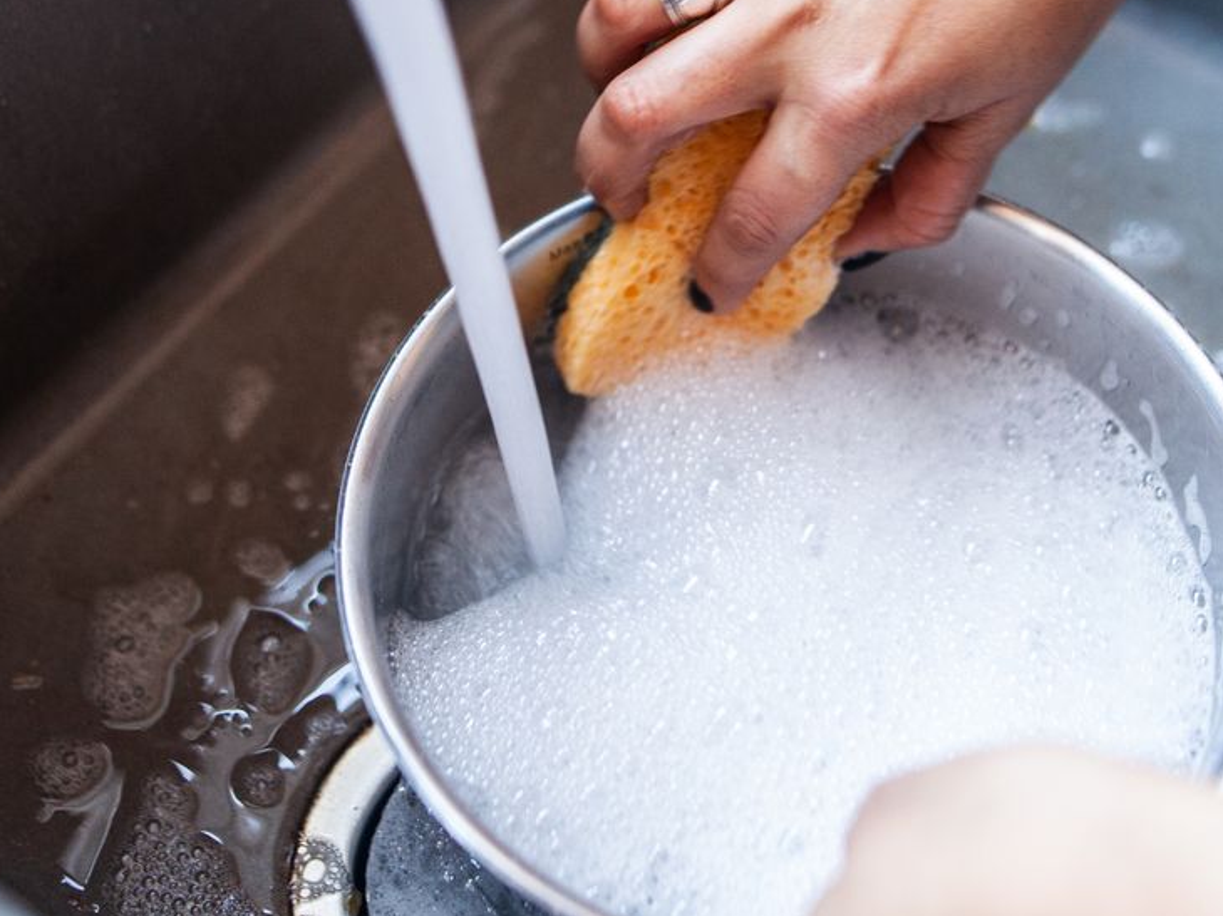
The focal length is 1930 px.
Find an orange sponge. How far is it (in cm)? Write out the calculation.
Location: (662, 257)
Opposite edges: (560, 359), (872, 166)
Size in the image = sqrt((872 - 560)**2 + (359 - 166)**2) = 367 px
Actual size ~ 8.0 cm
Distance = focal length * actual size / size in the image = 1930 * 8.0 / 367 = 42.1 cm
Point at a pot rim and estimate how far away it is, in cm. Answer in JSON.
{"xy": [553, 890], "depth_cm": 34.5}
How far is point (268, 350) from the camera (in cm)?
53.3
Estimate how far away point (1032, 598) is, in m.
0.429
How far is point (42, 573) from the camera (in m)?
0.491
